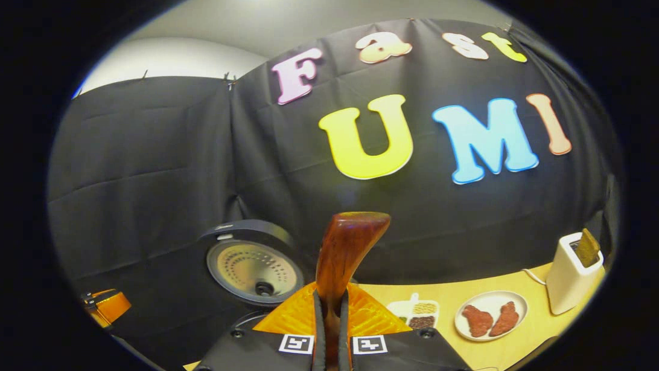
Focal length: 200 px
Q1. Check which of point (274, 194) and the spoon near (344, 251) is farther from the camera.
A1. Looks like point (274, 194).

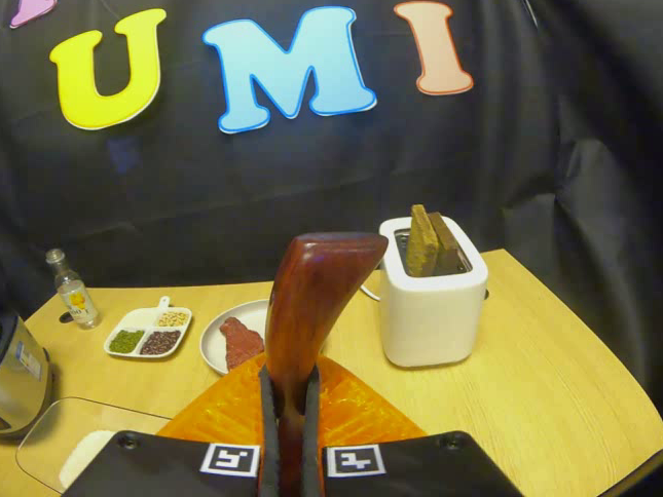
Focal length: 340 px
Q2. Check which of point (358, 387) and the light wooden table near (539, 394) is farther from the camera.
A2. Looks like the light wooden table near (539, 394).

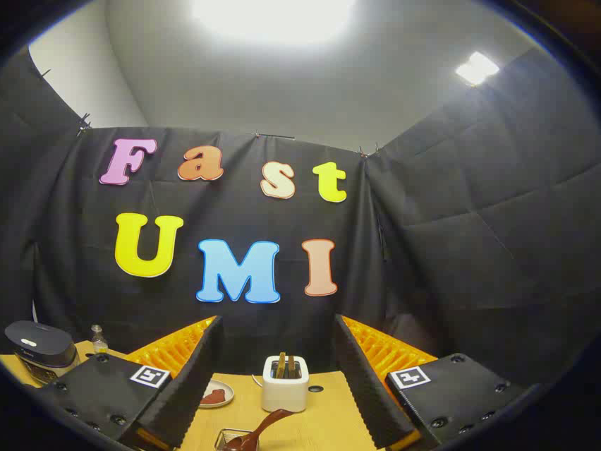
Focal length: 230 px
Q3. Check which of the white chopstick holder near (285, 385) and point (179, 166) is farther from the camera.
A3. Looks like point (179, 166).

